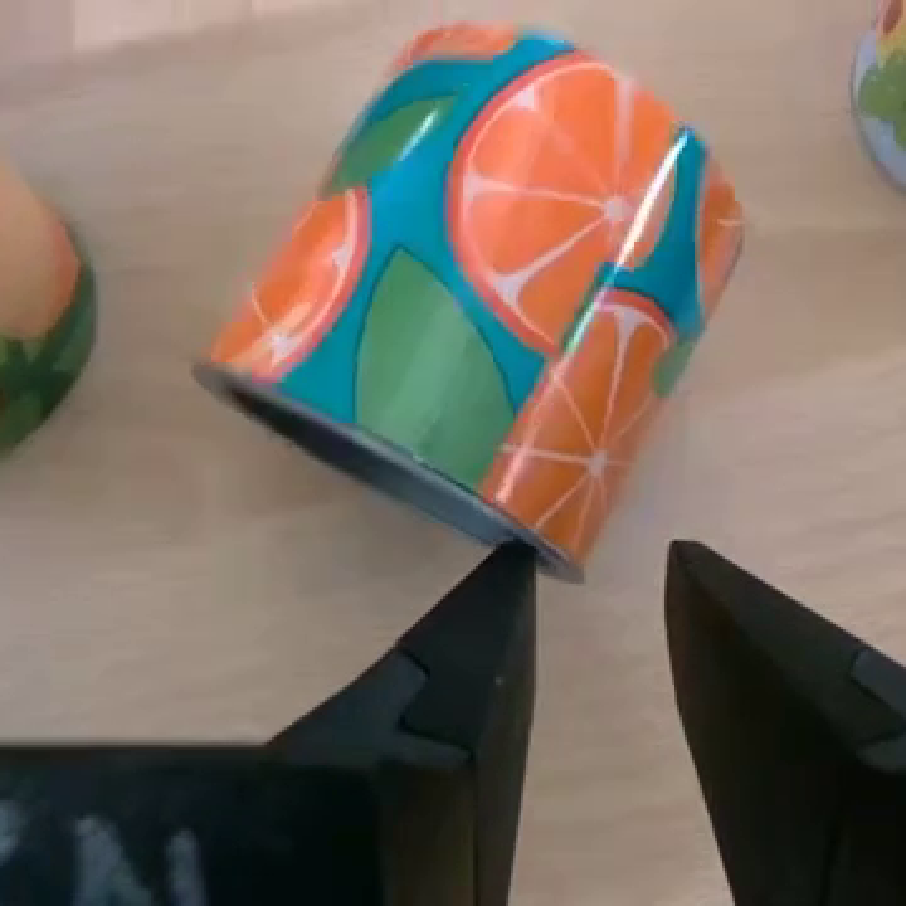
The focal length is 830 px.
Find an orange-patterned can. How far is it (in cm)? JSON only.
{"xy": [486, 278], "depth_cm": 9.7}
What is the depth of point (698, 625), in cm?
9.2
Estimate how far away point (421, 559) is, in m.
0.151
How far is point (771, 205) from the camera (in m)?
0.169
